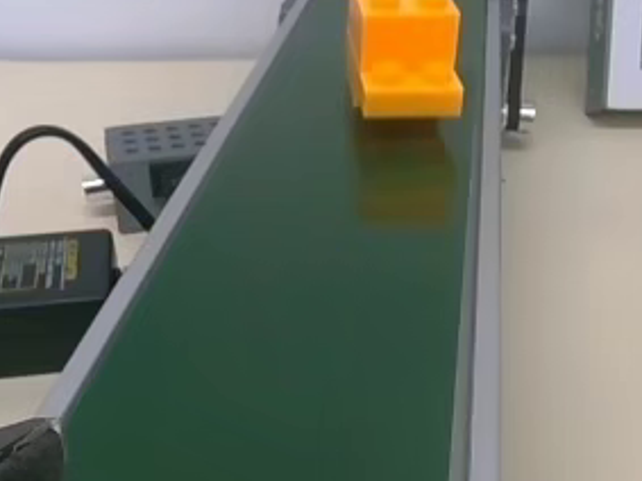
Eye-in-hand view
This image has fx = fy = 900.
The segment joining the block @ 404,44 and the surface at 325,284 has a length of 5 in.
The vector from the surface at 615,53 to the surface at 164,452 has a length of 16 in.
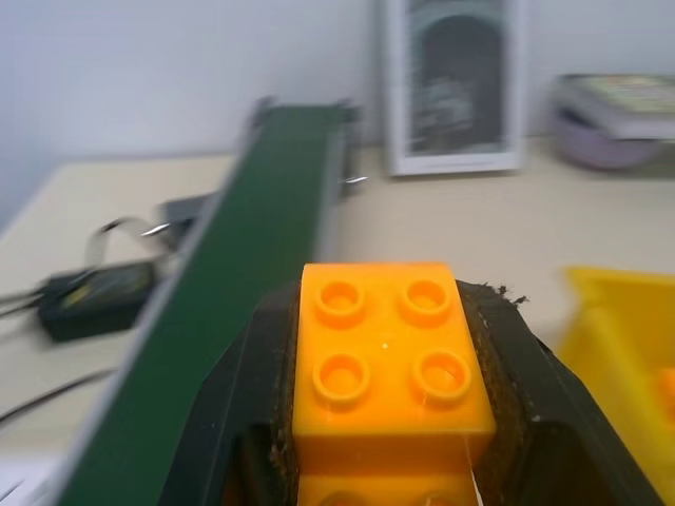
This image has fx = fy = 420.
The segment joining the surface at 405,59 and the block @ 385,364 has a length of 19 in.
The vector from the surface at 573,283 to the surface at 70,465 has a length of 10 in.
